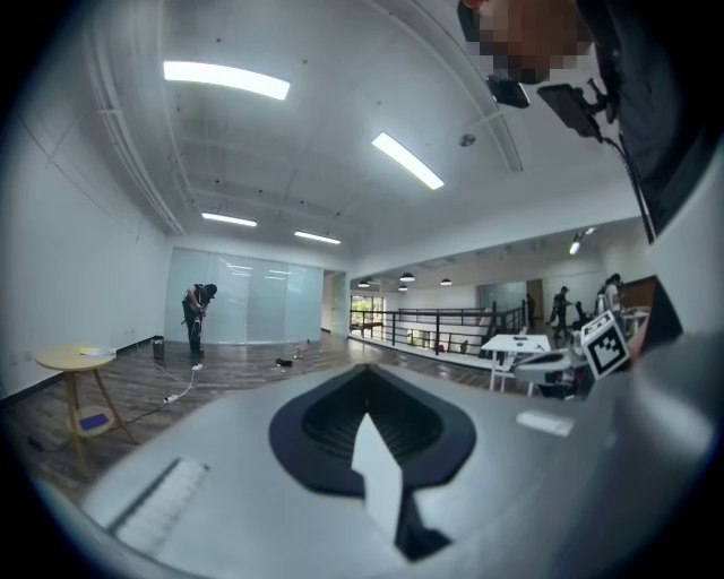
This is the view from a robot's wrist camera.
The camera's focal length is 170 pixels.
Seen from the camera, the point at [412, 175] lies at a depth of 2890 mm.
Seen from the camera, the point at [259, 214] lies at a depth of 3843 mm.
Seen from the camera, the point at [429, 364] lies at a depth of 2835 mm.
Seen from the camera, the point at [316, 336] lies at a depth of 4694 mm.
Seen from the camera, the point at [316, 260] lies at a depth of 4930 mm.
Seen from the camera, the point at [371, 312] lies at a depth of 4824 mm.
